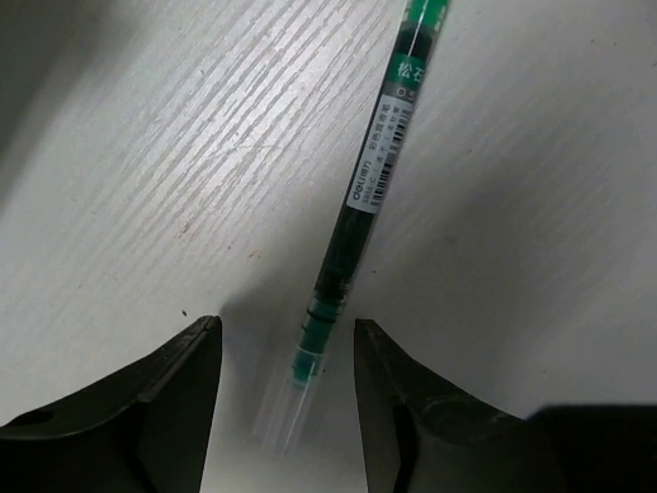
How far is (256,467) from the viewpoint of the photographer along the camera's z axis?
16.4 cm

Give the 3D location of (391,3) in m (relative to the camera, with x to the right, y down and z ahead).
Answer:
(0.016, -0.062, 0.130)

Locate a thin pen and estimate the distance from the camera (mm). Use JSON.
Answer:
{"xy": [372, 193], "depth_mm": 135}

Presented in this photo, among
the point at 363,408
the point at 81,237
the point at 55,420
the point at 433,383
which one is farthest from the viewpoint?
the point at 81,237

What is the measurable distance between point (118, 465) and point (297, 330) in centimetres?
8.6

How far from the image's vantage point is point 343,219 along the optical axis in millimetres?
138

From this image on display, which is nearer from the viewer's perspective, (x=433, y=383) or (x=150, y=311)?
(x=433, y=383)

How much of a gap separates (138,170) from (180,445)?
0.081 meters

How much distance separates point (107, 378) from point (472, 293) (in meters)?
0.100

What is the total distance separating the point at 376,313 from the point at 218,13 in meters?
0.094

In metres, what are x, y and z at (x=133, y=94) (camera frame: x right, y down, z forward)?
(-0.055, -0.043, 0.139)

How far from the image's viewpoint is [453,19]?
130 millimetres

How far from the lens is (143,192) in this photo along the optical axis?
0.145m

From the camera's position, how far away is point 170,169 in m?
0.143

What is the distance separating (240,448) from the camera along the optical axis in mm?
162

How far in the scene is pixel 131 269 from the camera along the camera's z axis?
15.1cm

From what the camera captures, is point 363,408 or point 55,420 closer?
point 55,420

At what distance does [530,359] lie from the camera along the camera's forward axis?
0.148 metres
